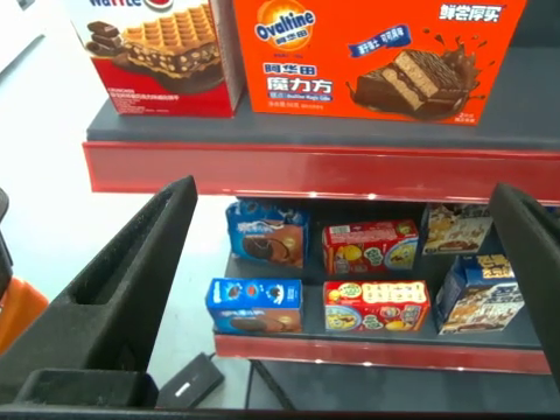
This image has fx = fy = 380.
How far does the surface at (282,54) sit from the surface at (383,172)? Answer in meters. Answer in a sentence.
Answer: The distance separating the surface at (383,172) and the surface at (282,54) is roughly 0.097 meters.
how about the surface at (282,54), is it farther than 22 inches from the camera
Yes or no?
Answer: No.
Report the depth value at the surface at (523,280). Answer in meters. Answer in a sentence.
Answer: From where the picture was taken, the surface at (523,280) is about 0.102 meters away.
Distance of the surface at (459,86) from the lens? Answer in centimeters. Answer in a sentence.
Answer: The distance between the lens and the surface at (459,86) is 22.5 centimeters.
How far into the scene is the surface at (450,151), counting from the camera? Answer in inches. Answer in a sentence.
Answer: From where the picture was taken, the surface at (450,151) is about 9.1 inches away.
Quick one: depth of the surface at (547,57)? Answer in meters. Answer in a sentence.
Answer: The camera sees the surface at (547,57) at a depth of 0.288 meters.
